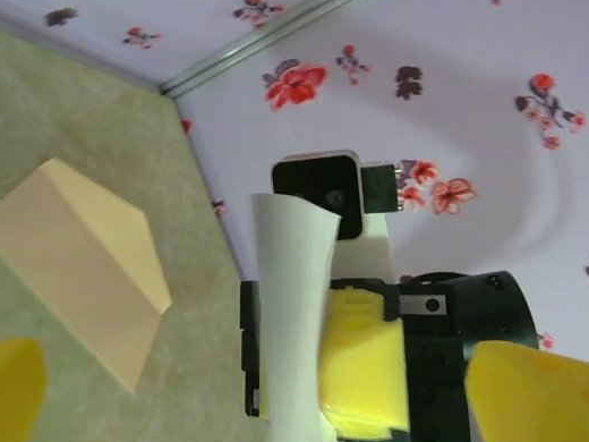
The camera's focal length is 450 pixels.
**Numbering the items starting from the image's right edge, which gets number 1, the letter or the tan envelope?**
the letter

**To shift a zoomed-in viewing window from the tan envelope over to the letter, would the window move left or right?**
right

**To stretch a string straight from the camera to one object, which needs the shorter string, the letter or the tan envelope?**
the letter

